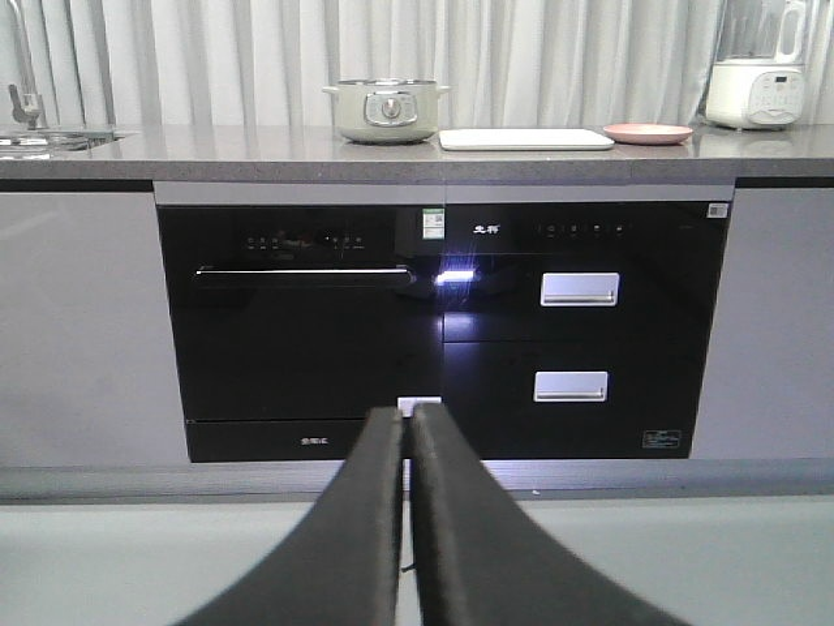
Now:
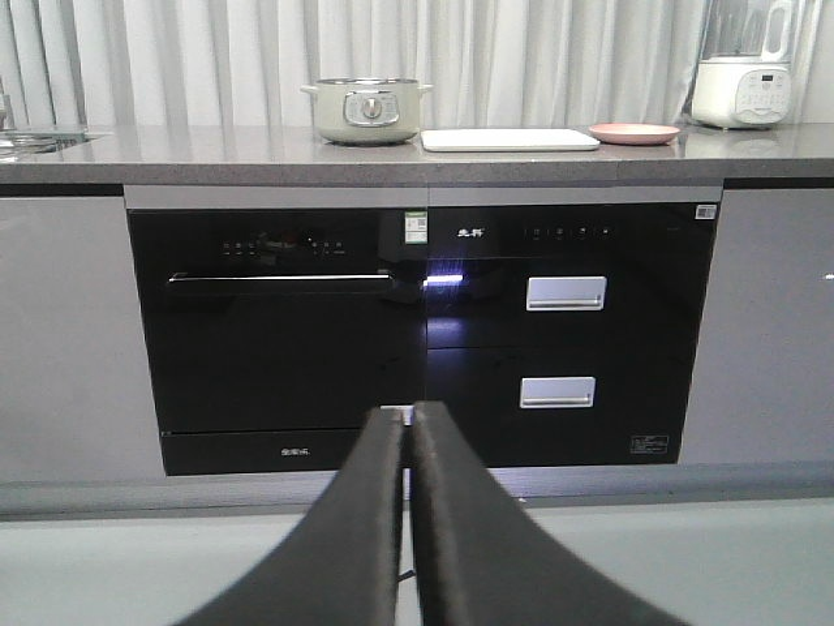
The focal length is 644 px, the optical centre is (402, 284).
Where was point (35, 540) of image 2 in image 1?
[63, 523]
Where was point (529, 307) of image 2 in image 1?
[543, 302]
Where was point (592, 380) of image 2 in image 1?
[605, 374]
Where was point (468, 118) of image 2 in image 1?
[485, 117]
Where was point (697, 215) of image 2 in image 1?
[709, 214]
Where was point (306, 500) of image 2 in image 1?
[324, 489]
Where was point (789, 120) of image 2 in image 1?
[802, 121]
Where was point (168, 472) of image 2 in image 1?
[192, 459]
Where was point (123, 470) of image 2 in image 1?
[148, 456]
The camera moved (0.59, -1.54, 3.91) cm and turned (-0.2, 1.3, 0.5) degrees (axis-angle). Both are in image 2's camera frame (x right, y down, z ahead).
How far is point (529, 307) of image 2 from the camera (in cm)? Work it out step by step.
In image 1: (543, 302)
Lens distortion: small
Without the rotation = (543, 302) rotated by (0.2, -1.3, -0.5) degrees = (528, 299)
Parallax in y = 299 - 307 = -8 px, too small to triangulate
Depth by eye ≈ 137.4 cm
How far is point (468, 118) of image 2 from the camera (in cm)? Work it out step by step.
In image 1: (485, 117)
Lens distortion: small
Without the rotation = (485, 117) rotated by (0.2, -1.3, -0.5) degrees = (469, 114)
Parallax in y = 114 - 118 = -4 px, too small to triangulate
Depth by eye ≈ 183.8 cm
